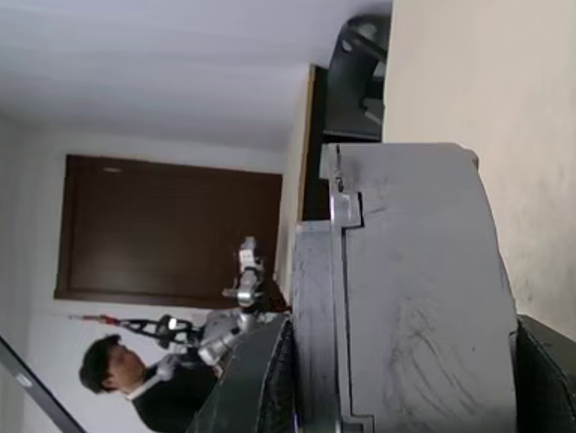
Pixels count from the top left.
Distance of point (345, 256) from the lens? About 8.9 centimeters.
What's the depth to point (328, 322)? That's 9.0 centimeters.
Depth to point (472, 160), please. About 9.9 centimeters from the camera.
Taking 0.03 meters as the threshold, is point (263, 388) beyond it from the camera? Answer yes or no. Yes
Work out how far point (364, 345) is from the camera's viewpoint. The depth is 8.2 centimeters.
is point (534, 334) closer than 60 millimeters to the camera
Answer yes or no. No
